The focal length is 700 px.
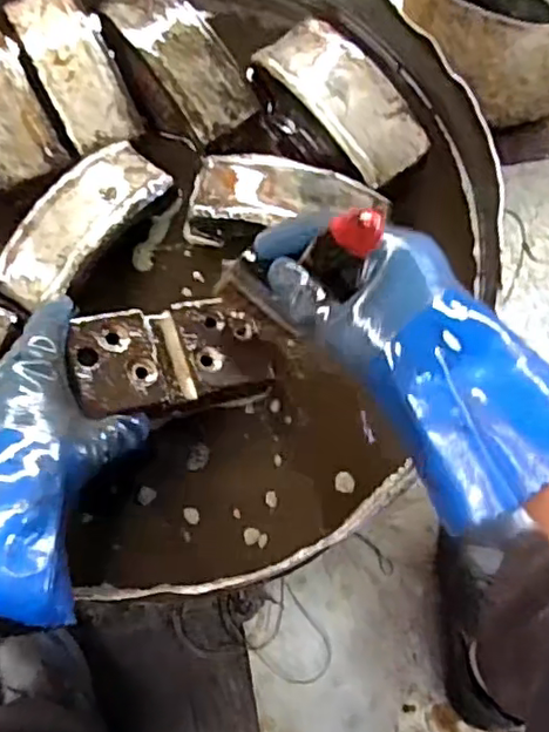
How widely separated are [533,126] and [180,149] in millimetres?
627

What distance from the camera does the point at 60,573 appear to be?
394mm

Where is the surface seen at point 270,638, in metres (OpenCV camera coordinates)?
(-0.005, 0.317, 0.787)

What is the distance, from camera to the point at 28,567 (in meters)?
0.374

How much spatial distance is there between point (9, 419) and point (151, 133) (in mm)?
303

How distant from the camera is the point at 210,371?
52.2 centimetres

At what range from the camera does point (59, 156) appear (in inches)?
23.10

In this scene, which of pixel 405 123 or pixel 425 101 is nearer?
pixel 405 123

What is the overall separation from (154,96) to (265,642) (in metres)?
0.577

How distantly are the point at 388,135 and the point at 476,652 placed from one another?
0.498 m

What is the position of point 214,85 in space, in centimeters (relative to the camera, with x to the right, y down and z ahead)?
(-5.0, -22.4, 59.7)

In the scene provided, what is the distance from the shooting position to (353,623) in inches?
31.42

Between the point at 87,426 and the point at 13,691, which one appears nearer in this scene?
the point at 87,426

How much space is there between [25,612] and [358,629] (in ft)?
1.701

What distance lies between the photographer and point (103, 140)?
594 mm

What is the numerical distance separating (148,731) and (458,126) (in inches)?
27.27

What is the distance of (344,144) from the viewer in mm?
575

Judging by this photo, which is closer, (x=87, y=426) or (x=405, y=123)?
(x=87, y=426)

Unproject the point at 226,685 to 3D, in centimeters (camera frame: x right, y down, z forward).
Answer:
(-5.5, 37.0, 77.6)

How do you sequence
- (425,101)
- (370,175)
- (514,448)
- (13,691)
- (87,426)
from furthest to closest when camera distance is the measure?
(13,691), (425,101), (370,175), (87,426), (514,448)

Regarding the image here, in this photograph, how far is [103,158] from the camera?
58.2 cm

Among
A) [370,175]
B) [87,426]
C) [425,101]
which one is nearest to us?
[87,426]

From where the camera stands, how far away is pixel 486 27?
2.920 ft
